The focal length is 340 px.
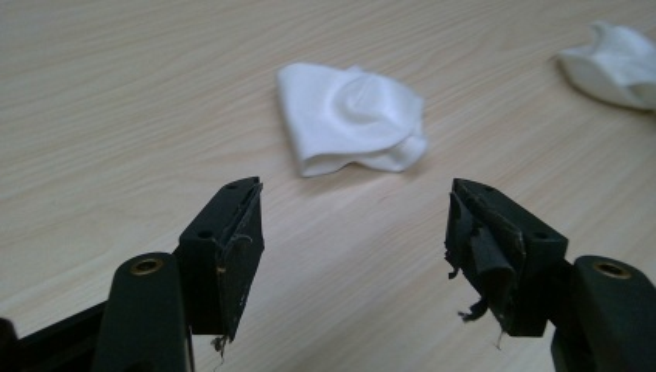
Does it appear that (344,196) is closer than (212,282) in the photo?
No

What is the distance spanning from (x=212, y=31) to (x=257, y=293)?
215 millimetres

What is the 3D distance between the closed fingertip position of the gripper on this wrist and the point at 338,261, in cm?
5.5

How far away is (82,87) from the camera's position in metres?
0.22

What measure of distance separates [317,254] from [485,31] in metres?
0.26

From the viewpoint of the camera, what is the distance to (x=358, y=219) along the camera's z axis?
6.88 inches

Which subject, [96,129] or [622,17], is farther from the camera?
[622,17]

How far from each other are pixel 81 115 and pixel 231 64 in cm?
10.1

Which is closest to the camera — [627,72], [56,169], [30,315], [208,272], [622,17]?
[208,272]

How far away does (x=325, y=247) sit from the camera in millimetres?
164

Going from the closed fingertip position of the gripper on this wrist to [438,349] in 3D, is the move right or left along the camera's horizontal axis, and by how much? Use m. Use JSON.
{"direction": "right", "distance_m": 0.037}

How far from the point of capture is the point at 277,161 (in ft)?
0.64

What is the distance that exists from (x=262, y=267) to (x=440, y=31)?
25.0 cm

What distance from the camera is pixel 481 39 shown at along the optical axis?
28.6 centimetres

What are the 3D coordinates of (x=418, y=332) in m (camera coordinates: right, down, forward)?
(0.039, 0.063, 0.144)

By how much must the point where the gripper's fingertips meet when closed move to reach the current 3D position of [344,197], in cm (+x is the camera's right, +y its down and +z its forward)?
(-0.1, -0.1, 6.9)

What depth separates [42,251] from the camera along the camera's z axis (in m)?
0.15

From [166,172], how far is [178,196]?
18 millimetres

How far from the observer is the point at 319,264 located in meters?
0.16

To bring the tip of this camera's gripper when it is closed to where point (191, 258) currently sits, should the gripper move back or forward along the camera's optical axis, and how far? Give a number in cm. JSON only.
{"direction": "back", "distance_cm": 4.6}

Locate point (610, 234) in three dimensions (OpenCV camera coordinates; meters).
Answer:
(0.151, 0.026, 0.178)

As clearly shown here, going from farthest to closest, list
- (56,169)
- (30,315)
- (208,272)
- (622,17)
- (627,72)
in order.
1. (622,17)
2. (627,72)
3. (56,169)
4. (30,315)
5. (208,272)

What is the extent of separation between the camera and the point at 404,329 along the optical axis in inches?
5.68

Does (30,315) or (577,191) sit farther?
(577,191)

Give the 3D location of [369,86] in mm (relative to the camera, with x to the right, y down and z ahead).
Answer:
(25, -61, 204)

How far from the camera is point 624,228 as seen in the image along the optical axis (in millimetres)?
181

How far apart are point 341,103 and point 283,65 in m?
0.07
